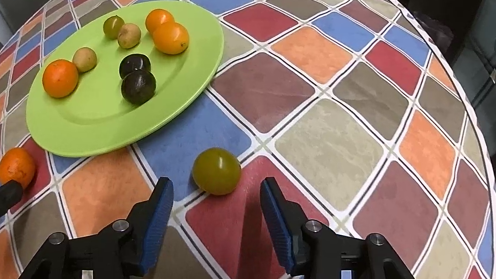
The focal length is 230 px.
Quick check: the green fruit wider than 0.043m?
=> No.
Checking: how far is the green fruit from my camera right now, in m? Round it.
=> 0.12
